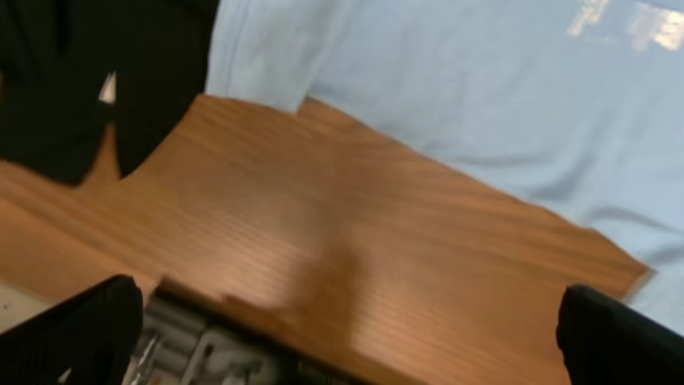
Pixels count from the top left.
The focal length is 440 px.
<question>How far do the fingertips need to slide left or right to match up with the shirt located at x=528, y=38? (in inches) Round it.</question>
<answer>right: 5</answer>
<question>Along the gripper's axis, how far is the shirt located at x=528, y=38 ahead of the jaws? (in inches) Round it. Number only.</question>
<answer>10</answer>
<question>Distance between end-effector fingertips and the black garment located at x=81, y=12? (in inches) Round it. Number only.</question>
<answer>13</answer>
